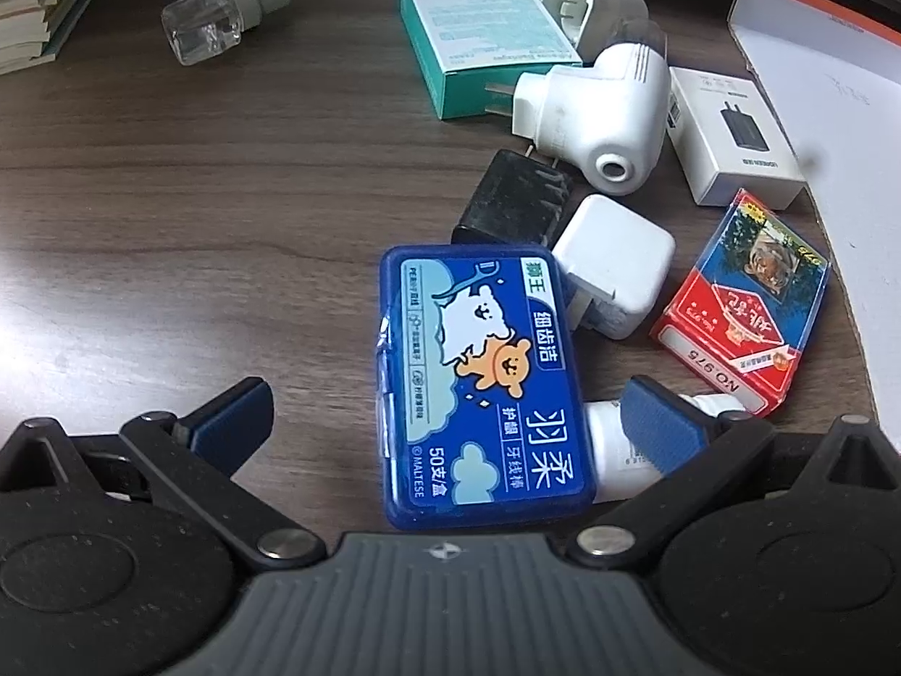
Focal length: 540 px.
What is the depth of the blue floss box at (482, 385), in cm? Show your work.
Physical size ≈ 5.7 cm
Edges: (378, 390), (577, 381)
Size in the image = √((577 − 378)² + (390 − 381)²) = 199 px
Depth = focal length × physical size ÷ size in the image = 540 × 5.7 ÷ 199 = 15.5 cm
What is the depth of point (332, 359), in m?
0.186
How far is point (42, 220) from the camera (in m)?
0.205
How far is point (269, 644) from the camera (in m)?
0.042
